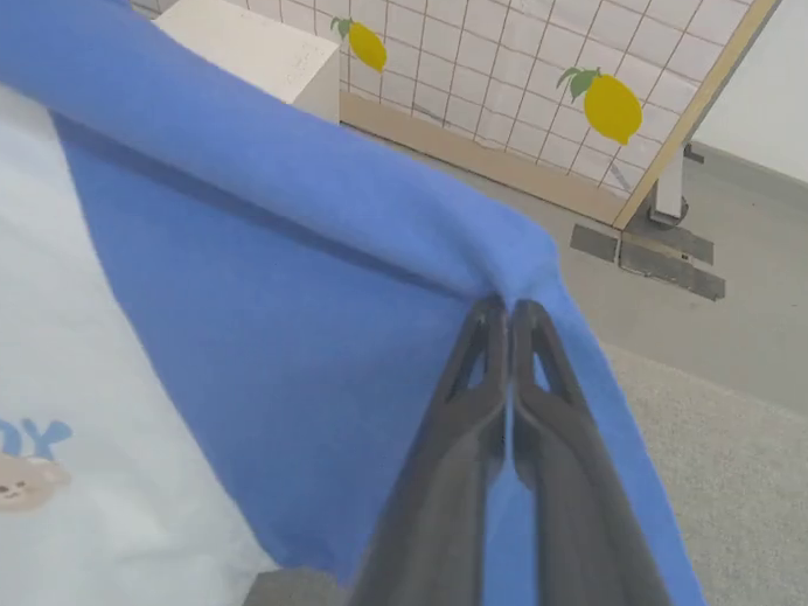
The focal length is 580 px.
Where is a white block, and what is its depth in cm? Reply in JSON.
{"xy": [277, 56], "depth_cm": 74.4}
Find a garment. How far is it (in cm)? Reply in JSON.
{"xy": [167, 264], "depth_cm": 13.0}
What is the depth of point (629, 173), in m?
0.805
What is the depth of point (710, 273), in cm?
89.3
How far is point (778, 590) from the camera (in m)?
0.287
